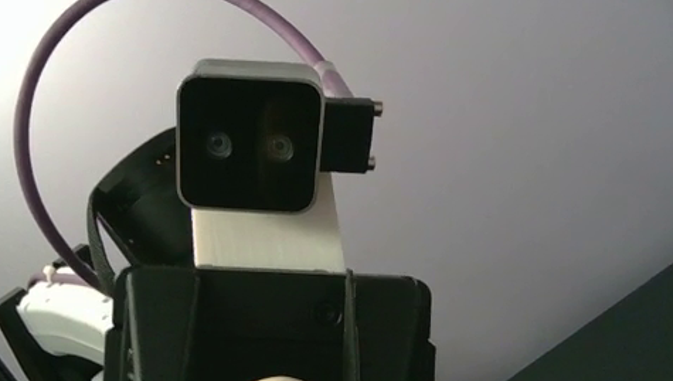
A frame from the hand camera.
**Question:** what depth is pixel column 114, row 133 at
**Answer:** 71.8 centimeters.

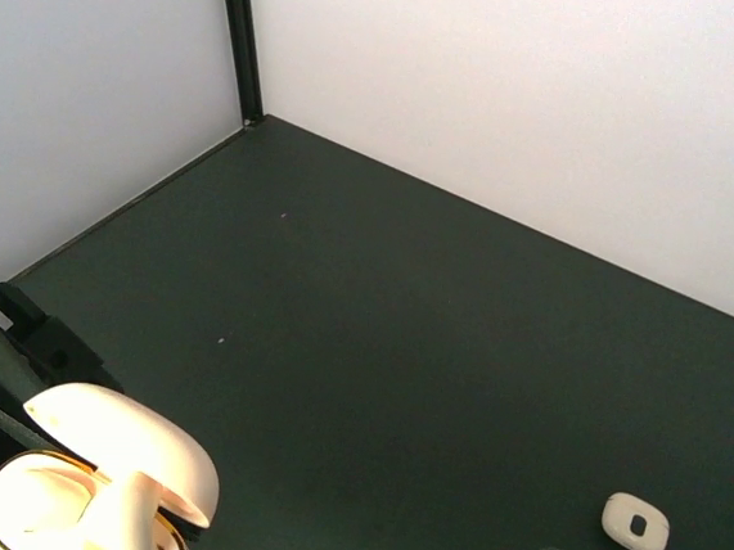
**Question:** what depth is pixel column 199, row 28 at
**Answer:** 83.7 centimeters.

